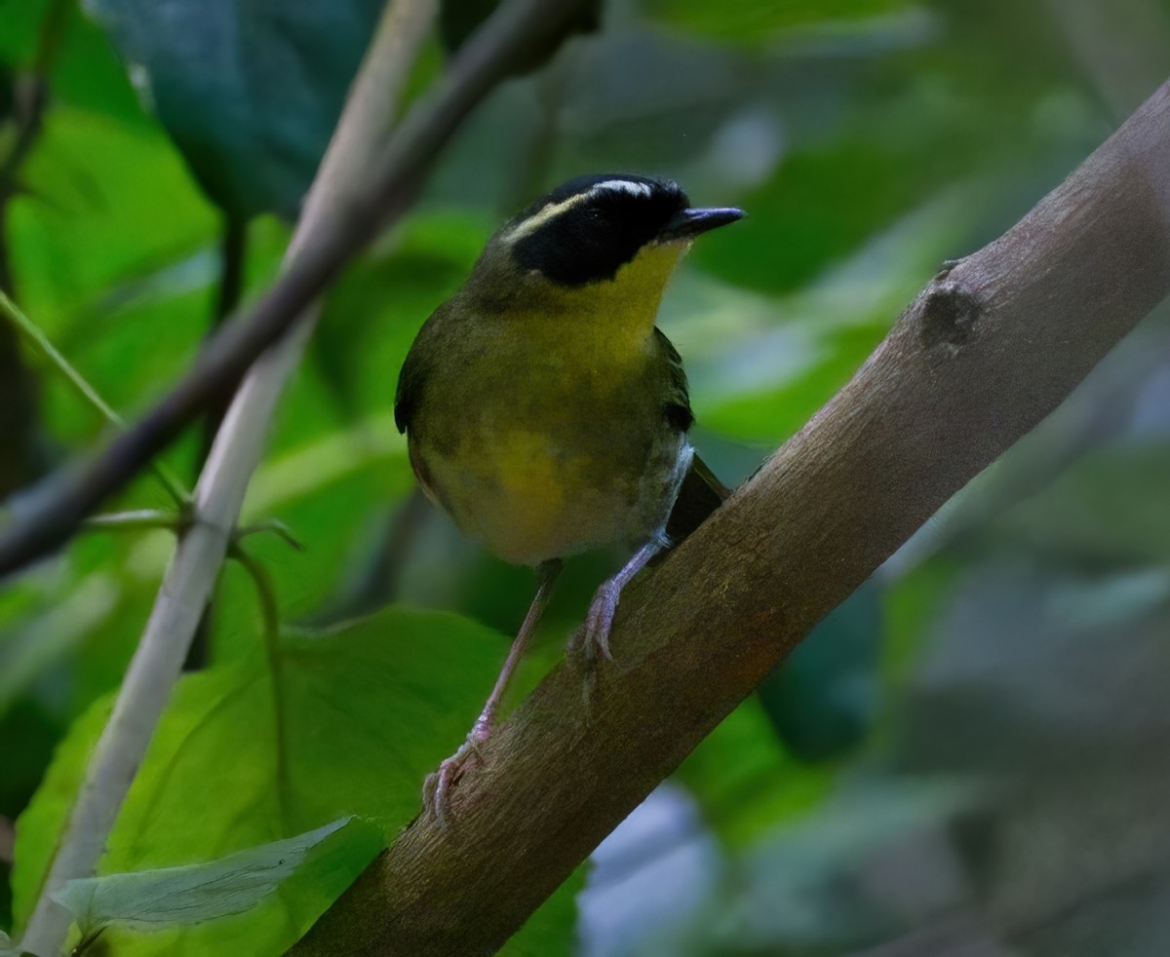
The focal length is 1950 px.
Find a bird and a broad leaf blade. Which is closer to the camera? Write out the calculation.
Bird: pixel (558, 398), depth ≈ 33.3 cm
Broad leaf blade: pixel (188, 886), depth ≈ 27.6 cm
Compare the depths: 27.6 < 33.3
Answer: broad leaf blade
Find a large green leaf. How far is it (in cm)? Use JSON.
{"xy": [280, 768], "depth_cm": 32.4}
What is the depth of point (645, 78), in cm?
47.1
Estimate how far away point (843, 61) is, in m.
0.465
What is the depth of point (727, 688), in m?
0.285
